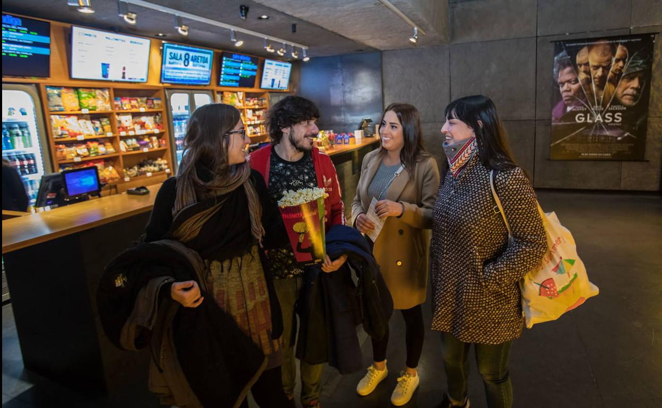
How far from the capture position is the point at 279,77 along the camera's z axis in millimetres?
9211

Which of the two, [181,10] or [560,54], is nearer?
[181,10]

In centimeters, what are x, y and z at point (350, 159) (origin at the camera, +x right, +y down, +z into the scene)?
(28, -65, 629)

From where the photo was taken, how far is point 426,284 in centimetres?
237

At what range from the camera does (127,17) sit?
4117mm

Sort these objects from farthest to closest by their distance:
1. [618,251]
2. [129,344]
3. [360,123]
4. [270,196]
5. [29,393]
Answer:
1. [360,123]
2. [618,251]
3. [29,393]
4. [270,196]
5. [129,344]

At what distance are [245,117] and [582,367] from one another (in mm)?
7130

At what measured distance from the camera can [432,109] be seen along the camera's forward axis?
8352 mm

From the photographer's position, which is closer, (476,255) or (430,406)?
(476,255)

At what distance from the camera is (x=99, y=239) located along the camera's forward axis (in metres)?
2.51

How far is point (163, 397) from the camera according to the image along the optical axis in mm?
1715

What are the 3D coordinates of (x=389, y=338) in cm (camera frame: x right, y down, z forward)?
(42, 98, 315)

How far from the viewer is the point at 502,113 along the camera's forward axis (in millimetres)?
7766

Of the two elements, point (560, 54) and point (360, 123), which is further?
point (360, 123)

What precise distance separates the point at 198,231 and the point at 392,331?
6.66 feet

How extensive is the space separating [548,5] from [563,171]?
2788 mm

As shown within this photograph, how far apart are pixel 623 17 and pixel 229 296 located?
305 inches

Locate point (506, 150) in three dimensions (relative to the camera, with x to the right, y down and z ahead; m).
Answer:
(0.73, -0.22, 1.81)

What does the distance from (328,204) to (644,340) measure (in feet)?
8.00

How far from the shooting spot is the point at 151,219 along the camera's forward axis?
1.70 metres

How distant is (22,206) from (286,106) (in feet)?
11.4

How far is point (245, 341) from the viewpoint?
69.2 inches

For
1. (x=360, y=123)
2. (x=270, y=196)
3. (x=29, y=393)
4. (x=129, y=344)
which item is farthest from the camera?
(x=360, y=123)
